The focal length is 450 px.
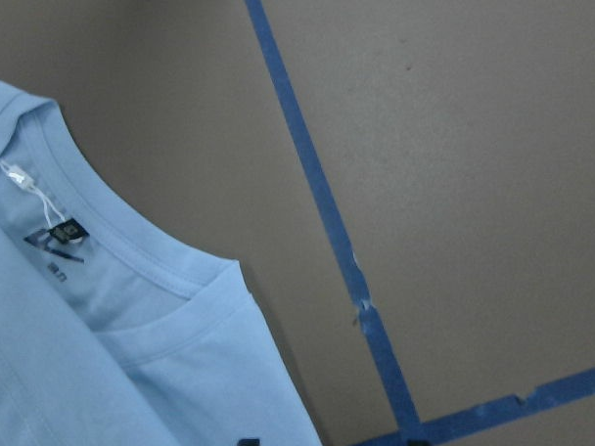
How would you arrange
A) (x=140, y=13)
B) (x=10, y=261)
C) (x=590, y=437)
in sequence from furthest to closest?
(x=140, y=13) > (x=10, y=261) > (x=590, y=437)

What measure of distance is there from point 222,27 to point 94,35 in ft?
0.286

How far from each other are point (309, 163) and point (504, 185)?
102 millimetres

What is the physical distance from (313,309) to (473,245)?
0.085 metres

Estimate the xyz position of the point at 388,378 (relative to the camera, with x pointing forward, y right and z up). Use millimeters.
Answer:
(206, 41, -70)

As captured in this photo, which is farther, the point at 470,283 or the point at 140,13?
the point at 140,13

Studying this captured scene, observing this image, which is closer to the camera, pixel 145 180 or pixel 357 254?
pixel 357 254

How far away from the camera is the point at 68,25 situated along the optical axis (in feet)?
0.999

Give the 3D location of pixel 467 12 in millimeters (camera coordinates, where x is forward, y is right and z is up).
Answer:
(279, 105, 131)

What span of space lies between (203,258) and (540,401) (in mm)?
169

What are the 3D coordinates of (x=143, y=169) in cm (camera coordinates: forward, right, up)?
(25.7, -8.8, 3.0)

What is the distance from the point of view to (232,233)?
0.783 feet

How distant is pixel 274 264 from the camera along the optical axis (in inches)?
9.07

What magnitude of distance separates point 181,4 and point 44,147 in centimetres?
13.0

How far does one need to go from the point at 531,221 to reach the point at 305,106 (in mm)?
136

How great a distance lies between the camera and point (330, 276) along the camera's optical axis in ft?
0.739

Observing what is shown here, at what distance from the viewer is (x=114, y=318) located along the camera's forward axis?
0.226 m

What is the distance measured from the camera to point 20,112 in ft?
0.903

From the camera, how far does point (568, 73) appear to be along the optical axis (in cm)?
25.7

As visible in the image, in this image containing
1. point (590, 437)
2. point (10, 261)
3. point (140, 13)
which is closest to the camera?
point (590, 437)

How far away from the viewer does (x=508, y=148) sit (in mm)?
243

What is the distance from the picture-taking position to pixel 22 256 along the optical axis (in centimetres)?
24.0

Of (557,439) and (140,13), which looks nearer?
(557,439)
